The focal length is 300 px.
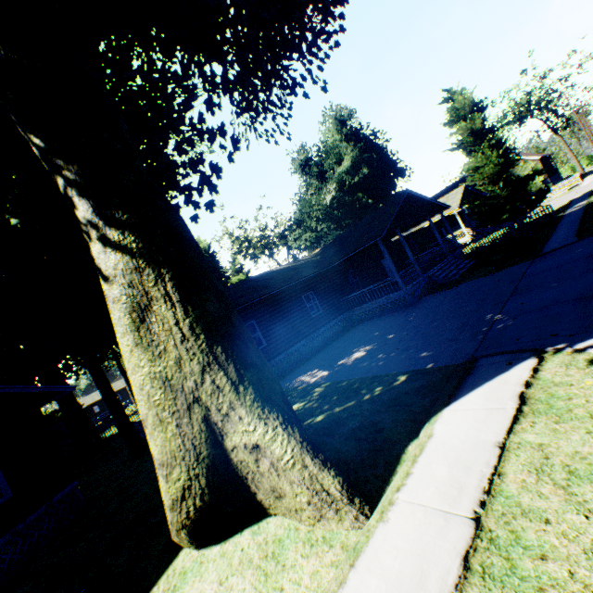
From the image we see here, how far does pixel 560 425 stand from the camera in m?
4.09

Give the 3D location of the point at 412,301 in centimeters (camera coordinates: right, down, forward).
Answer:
(678, 30, 1728)

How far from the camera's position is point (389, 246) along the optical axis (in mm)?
27172

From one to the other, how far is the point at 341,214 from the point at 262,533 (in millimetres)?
46970

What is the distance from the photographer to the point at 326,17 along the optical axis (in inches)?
474

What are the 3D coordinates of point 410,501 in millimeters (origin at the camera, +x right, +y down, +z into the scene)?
(1592, 2855, 4125)

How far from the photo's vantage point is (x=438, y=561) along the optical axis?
10.5 feet

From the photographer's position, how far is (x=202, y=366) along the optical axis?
18.9ft

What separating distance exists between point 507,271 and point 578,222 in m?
6.44

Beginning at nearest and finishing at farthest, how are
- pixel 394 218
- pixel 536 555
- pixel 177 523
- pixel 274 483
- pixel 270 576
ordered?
pixel 536 555
pixel 270 576
pixel 274 483
pixel 177 523
pixel 394 218

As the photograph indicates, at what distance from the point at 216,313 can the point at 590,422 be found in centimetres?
612

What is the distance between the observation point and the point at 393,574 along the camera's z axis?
3303mm

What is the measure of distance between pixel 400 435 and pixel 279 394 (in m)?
2.71

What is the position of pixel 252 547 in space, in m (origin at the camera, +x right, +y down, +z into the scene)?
(-0.74, 4.19, 4.95)

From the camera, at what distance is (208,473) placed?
5555 mm

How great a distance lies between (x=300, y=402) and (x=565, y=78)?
252 feet

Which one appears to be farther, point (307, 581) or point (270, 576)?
point (270, 576)

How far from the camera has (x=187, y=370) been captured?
5.82 m

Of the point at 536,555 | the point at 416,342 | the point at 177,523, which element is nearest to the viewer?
the point at 536,555

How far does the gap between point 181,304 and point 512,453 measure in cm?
594

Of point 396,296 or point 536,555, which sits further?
point 396,296

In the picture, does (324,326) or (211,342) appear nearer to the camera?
(211,342)

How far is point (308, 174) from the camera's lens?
51688 mm
